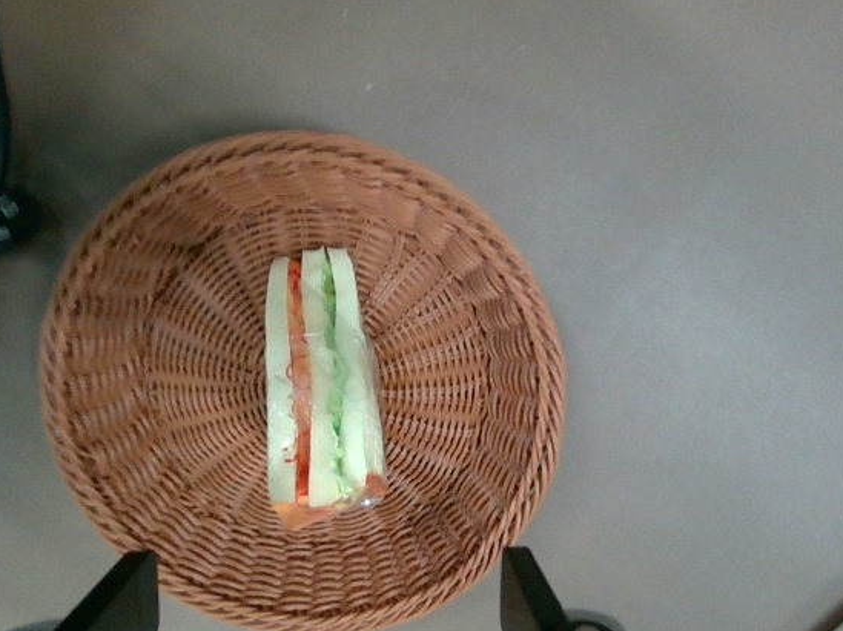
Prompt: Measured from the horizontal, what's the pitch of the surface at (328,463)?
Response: About 35 deg.

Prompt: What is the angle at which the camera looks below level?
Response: About 80 deg.

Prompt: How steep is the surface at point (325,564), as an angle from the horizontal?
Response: About 55 deg.

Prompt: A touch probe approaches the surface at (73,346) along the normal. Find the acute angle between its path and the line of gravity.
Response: About 66 deg.

